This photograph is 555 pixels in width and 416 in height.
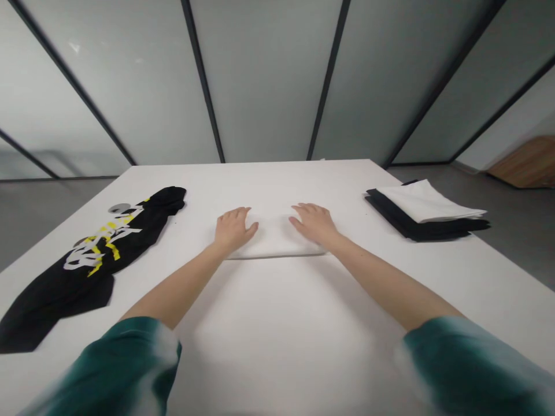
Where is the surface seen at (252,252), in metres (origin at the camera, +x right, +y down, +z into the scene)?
(-0.063, 0.142, 0.428)

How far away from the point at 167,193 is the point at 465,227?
93.3 cm

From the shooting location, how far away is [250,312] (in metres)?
0.337

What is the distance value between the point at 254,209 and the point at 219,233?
19.1 centimetres

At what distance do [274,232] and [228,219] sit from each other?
0.426ft

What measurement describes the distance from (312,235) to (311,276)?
0.375 ft

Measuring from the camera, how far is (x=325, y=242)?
38.3cm

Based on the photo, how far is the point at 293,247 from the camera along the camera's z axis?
0.440 meters

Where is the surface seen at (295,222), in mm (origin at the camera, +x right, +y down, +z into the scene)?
(42, 47, 448)

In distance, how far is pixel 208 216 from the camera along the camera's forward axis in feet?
1.807

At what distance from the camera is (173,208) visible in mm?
580

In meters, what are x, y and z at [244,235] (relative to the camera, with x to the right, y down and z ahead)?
(-0.078, 0.087, 0.414)

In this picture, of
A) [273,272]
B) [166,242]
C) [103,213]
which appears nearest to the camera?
[273,272]

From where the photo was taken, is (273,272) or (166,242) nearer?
(273,272)

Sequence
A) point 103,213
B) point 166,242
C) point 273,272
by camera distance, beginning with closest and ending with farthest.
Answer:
point 273,272 < point 166,242 < point 103,213

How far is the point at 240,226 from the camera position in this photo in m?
0.416

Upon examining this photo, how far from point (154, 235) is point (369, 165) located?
1.009 metres

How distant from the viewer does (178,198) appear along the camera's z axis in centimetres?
61.8

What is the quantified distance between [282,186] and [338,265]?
1.413 ft

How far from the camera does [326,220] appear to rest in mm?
440

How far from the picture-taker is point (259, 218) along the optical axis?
20.61 inches
